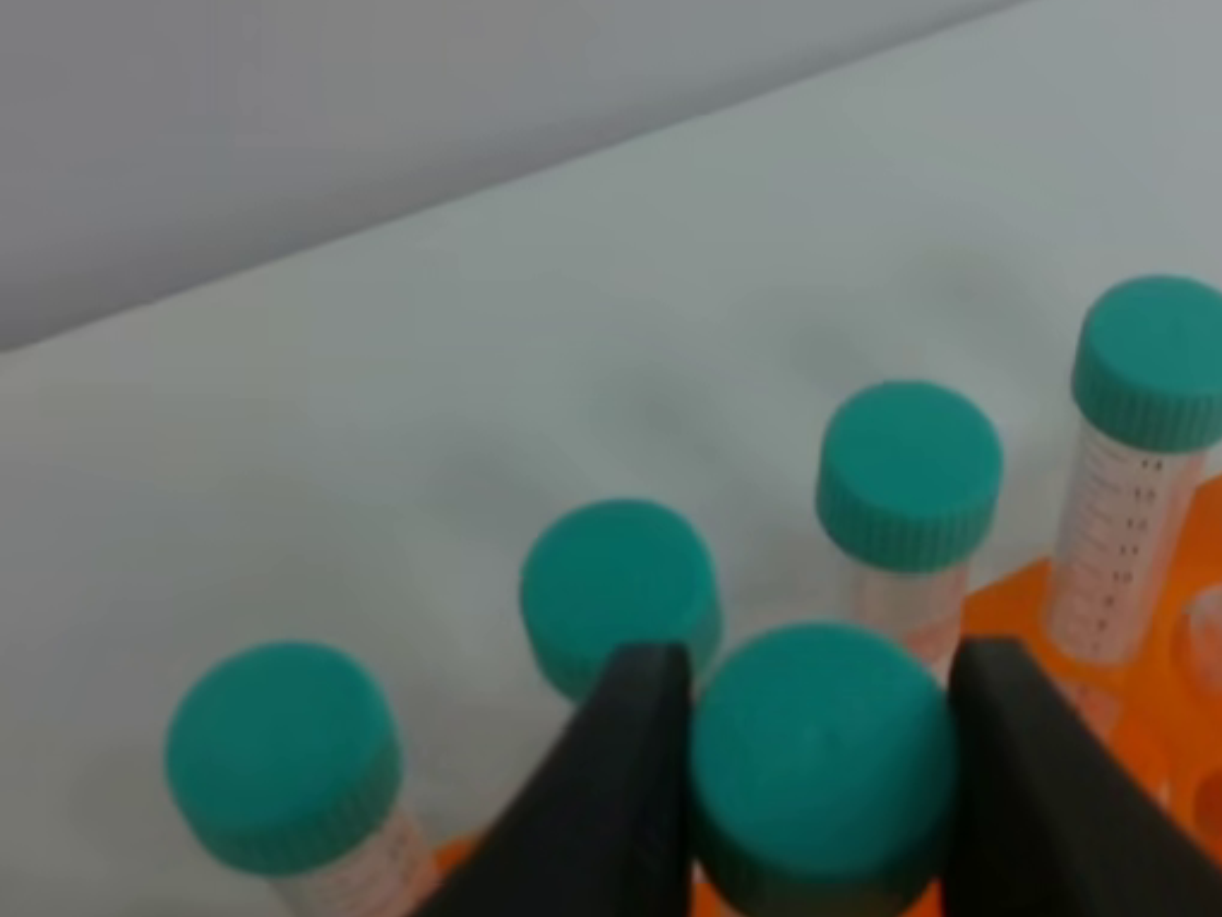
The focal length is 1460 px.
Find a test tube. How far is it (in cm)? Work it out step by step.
Position in the image: (822, 781)
Endpoints: (695, 792), (954, 792)
Size in pixels = 954 - 695 = 259 px
True size: about 1.8 cm
Distance from the camera = focal length * true size / size in pixels = 1460 * 1.8 / 259 = 10.1 cm
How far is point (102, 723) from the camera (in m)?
0.315
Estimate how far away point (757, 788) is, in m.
0.101
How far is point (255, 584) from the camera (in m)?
0.337
